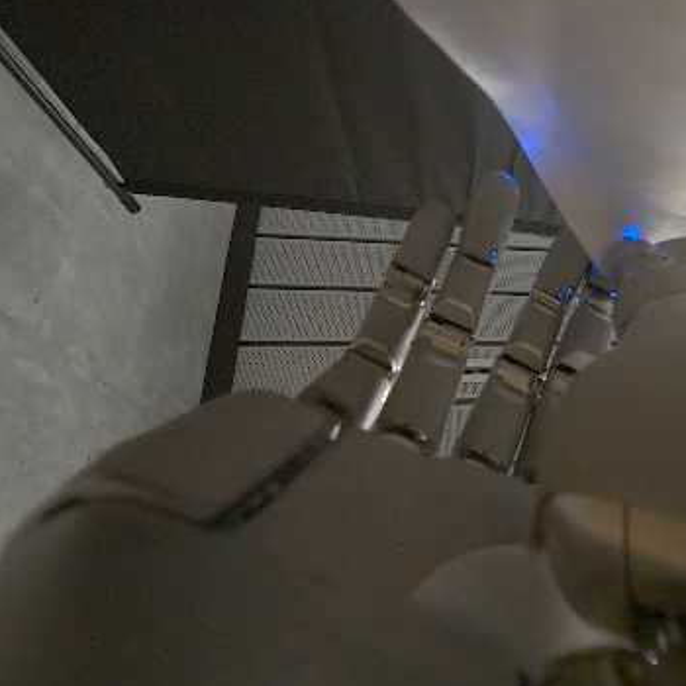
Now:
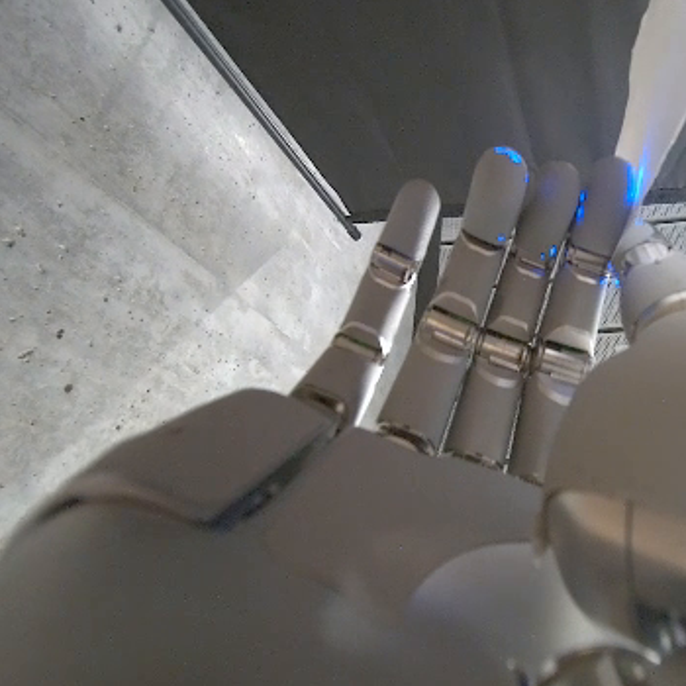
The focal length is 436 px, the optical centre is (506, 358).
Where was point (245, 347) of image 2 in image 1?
out of view
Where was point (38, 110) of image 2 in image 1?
out of view
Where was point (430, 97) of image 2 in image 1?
[233, 72]
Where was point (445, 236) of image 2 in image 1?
[264, 228]
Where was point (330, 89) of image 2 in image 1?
[97, 28]
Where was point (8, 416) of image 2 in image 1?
out of view
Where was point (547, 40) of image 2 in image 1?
[365, 51]
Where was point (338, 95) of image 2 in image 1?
[108, 38]
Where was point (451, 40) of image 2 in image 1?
[259, 20]
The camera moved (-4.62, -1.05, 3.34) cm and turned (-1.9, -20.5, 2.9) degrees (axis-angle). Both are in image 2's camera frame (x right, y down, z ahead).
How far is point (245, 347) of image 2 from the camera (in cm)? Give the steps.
In image 1: out of view, so can't triangulate
Depth by eye ~ 74.8 cm
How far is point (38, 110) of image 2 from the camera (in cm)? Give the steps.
In image 1: out of view, so can't triangulate
Depth by eye ~ 46.2 cm
